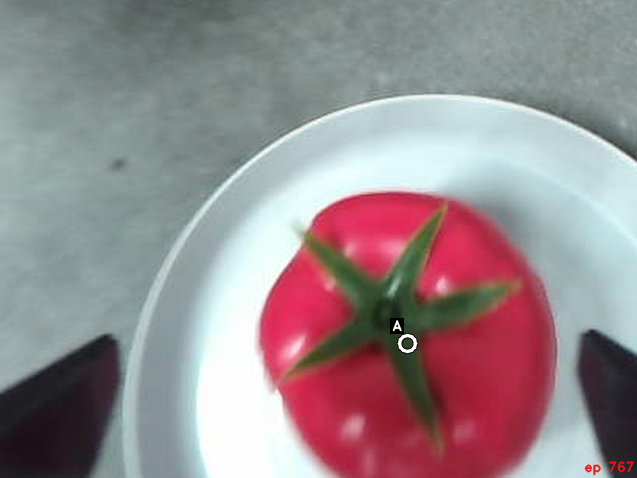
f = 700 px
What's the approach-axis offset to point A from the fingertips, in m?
The fingertips would come level with point A after a forward move of 0.030 m.
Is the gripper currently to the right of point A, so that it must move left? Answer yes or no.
no
